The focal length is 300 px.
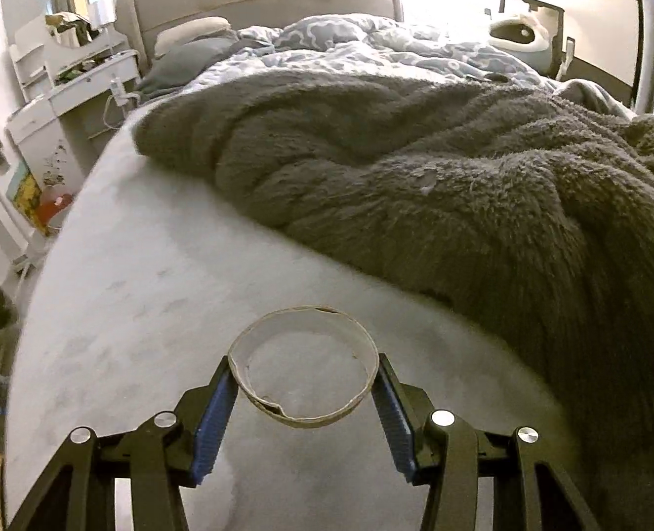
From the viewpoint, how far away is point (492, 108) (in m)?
0.231

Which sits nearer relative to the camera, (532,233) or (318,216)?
(532,233)

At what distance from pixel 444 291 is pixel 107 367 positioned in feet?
0.758

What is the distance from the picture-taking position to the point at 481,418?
133 millimetres

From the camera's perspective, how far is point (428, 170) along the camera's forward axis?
0.165 metres

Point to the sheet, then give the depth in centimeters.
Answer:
(132,304), 20.4 centimeters

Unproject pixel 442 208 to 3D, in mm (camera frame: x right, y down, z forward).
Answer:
(61, -30, 150)

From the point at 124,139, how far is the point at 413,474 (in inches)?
29.14

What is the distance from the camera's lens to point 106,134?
49.13 inches

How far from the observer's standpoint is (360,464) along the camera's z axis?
126 mm

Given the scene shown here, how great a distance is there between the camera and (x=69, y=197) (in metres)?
1.151

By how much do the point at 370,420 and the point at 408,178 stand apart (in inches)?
5.39

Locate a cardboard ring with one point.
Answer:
(303, 373)

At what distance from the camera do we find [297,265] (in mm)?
218

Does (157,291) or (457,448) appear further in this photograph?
(157,291)

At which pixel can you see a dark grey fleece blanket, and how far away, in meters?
(453, 186), 0.149 meters

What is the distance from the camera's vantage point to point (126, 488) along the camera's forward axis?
0.109 meters

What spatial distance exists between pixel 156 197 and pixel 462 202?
12.73 inches

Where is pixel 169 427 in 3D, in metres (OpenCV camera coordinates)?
(-0.041, 0.042, 0.063)

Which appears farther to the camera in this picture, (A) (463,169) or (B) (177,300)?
(B) (177,300)
